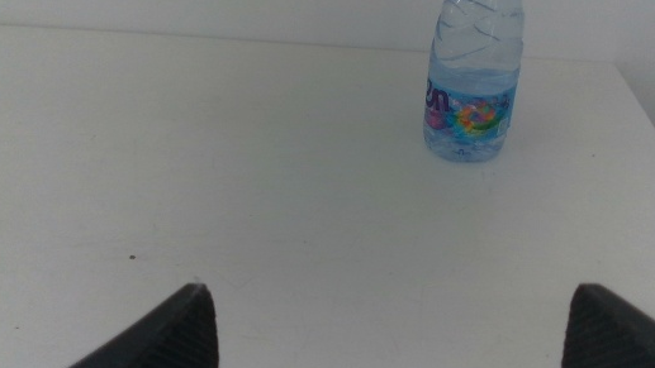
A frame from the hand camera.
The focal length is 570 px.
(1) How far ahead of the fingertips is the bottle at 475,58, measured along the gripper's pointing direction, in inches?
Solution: Something like 12 inches.
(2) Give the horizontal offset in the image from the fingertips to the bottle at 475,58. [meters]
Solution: Something like 0.07 meters right.
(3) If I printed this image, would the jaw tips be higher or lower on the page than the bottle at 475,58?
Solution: The jaw tips are lower in the image.
